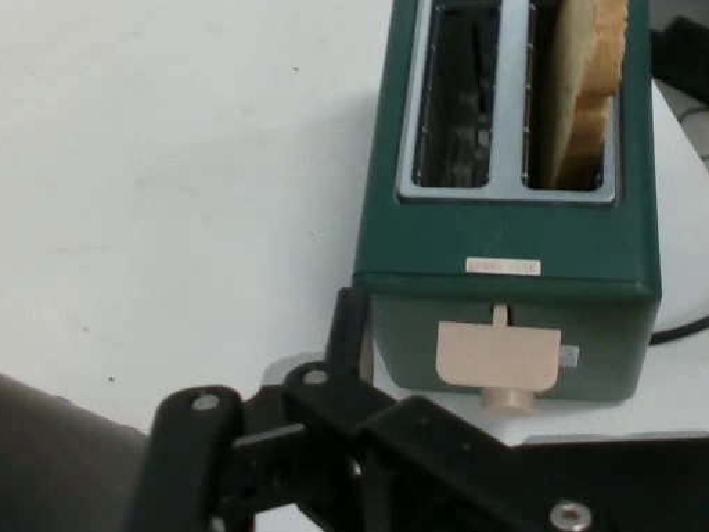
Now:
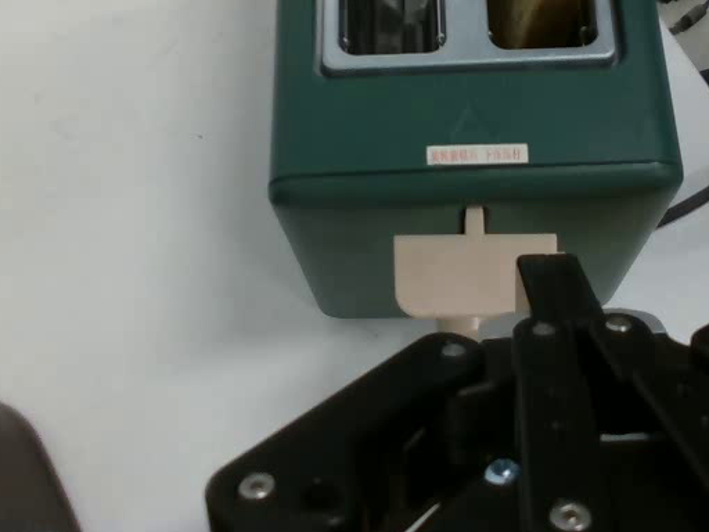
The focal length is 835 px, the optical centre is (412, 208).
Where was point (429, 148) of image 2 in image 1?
[468, 259]
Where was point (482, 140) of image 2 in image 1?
[508, 256]
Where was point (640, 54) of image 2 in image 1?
[634, 200]
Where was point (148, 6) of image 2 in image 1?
[283, 127]
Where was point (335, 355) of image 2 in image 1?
hidden
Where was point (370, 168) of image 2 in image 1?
[424, 270]
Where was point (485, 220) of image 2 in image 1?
[508, 316]
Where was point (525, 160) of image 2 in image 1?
[538, 273]
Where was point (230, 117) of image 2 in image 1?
[337, 218]
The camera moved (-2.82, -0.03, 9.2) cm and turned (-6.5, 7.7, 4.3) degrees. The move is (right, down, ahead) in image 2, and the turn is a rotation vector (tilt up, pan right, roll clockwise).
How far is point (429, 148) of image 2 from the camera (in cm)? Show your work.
Same point in image 1: (468, 259)
Lens distortion: small
With the camera's turn undone = (468, 259) rotated by (6.5, -7.7, -4.3) degrees = (356, 164)
Shift in x = 356 − 429 = -73 px
Pixels from centre = 356 − 412 = -56 px
Depth = (focal length × move right − pixels from centre × move ahead) / shift = (835 × (-2.82) − (-56) × 9.2) / (-73) = (-2354.7 − (-515.2)) / (-73) = -1839.5 / (-73) = 25.2 cm
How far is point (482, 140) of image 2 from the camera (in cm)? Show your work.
Same point in image 1: (508, 256)
Lens distortion: small
With the camera's turn undone = (508, 256) rotated by (6.5, -7.7, -4.3) degrees = (395, 158)
Shift in x = 395 − 482 = -87 px
Pixels from centre = 395 − 412 = -17 px
Depth = (focal length × move right − pixels from centre × move ahead) / shift = (835 × (-2.82) − (-17) × 9.2) / (-87) = (-2354.7 − (-156.4)) / (-87) = -2198.3 / (-87) = 25.3 cm
